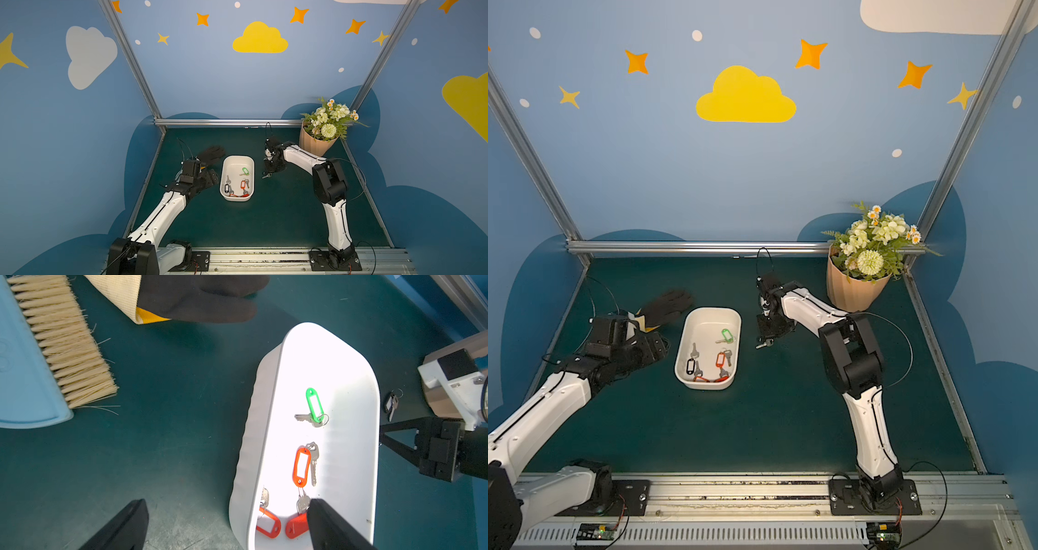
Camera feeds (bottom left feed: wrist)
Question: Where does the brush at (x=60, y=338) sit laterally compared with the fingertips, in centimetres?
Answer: 13.8 left

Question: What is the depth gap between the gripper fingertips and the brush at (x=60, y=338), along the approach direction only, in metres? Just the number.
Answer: 0.095

